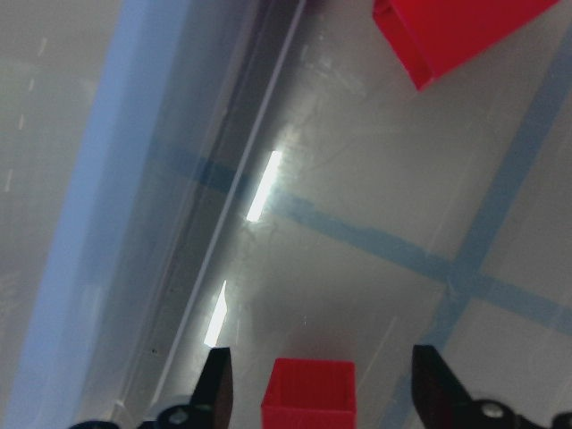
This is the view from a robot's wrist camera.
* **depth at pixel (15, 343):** 10.4 centimetres
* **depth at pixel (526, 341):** 15.4 centimetres
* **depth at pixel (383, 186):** 15.2 centimetres
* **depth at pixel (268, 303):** 16.6 centimetres
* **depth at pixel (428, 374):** 13.2 centimetres
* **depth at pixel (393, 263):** 15.6 centimetres
